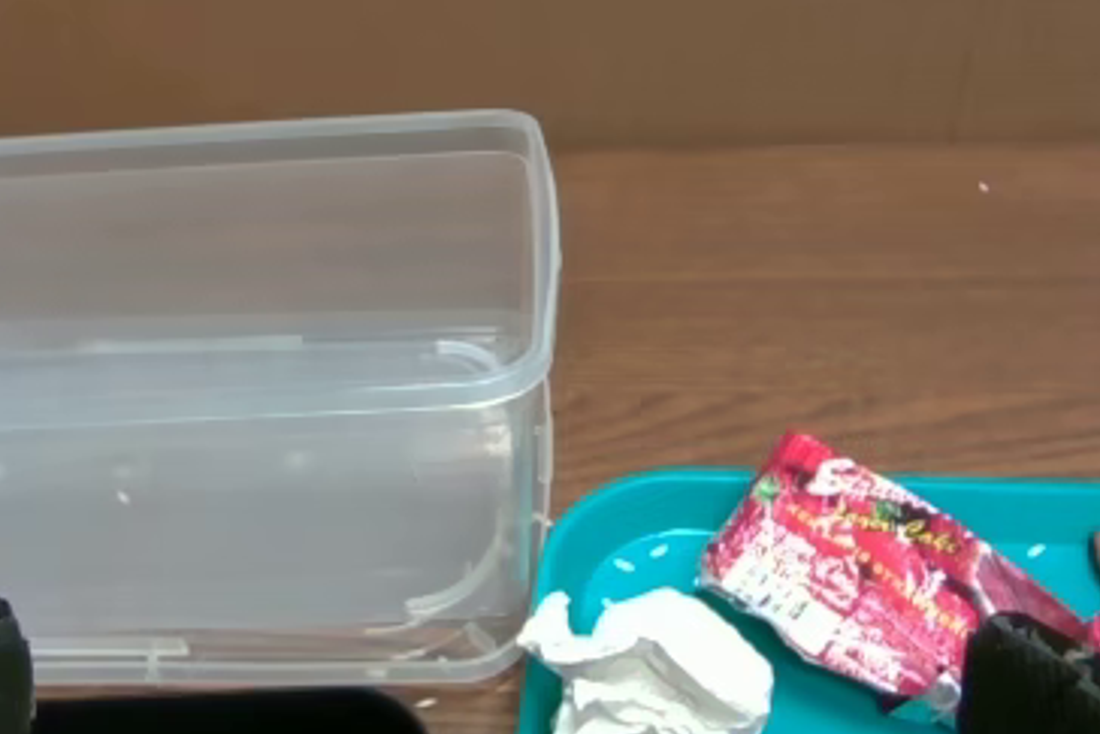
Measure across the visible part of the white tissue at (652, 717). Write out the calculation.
Real span ~ 5.0 cm
Edges: (557, 717), (763, 717)
Span in the image = 763 - 557 = 206 px
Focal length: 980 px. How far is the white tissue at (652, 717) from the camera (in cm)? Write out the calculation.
Distance from the camera = focal length * real span / span in the image = 980 * 5.0 / 206 = 23.8 cm
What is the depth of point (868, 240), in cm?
49.7
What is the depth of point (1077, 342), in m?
0.413
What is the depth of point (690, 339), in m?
0.435
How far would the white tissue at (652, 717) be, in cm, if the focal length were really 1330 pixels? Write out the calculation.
Distance from the camera = focal length * real span / span in the image = 1330 * 5.0 / 206 = 32.3 cm
